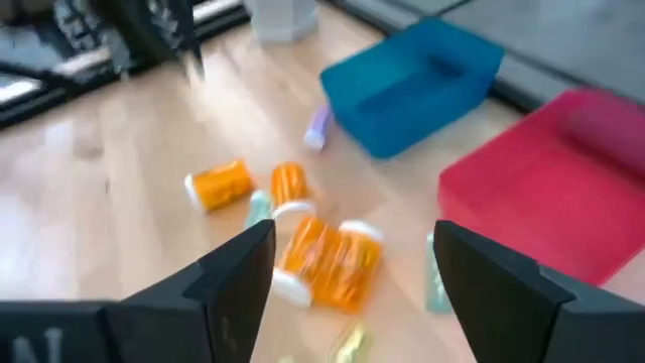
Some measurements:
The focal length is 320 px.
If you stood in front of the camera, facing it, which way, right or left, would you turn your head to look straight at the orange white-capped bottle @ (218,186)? right
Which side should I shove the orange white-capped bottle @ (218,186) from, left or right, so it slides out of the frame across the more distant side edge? left
